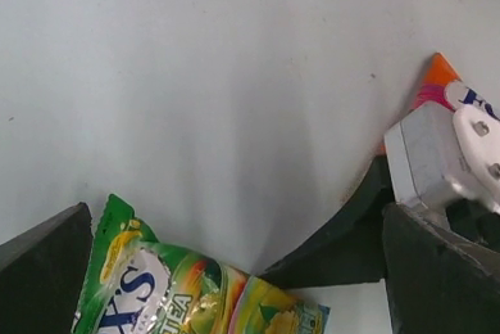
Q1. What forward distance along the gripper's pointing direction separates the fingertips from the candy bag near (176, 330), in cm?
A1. 1.5 cm more.

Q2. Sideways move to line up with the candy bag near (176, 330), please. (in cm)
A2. Something like 3.3 cm left.

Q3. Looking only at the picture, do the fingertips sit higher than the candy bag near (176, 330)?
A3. Yes.

